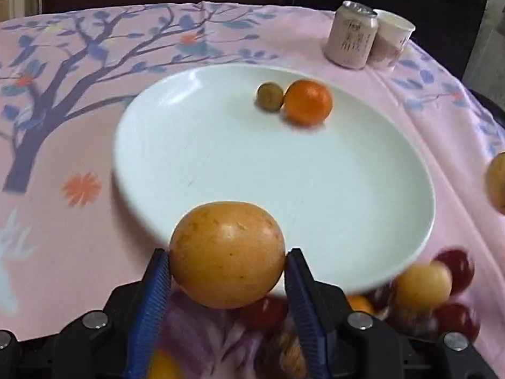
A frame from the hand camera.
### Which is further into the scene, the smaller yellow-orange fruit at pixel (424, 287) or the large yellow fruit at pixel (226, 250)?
My answer is the smaller yellow-orange fruit.

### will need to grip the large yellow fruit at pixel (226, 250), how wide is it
roughly 0.042 m

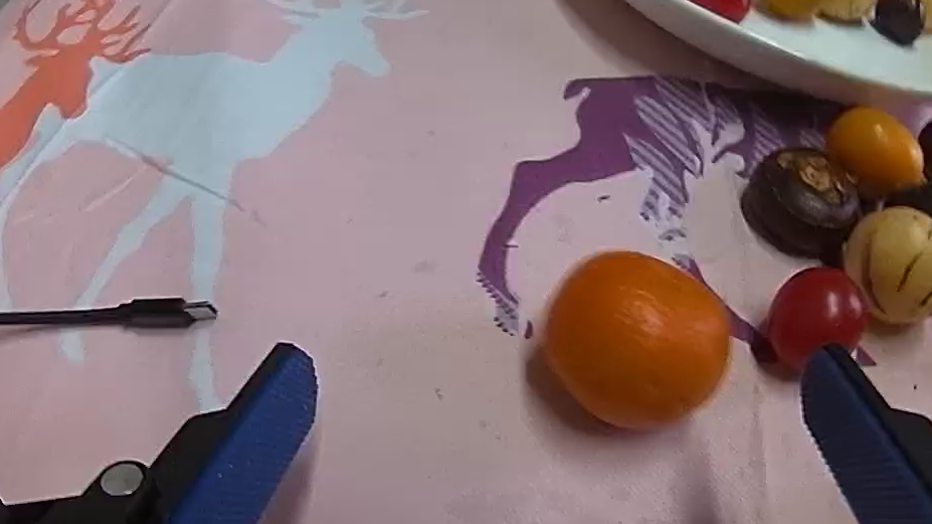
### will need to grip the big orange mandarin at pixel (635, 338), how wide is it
roughly 0.043 m

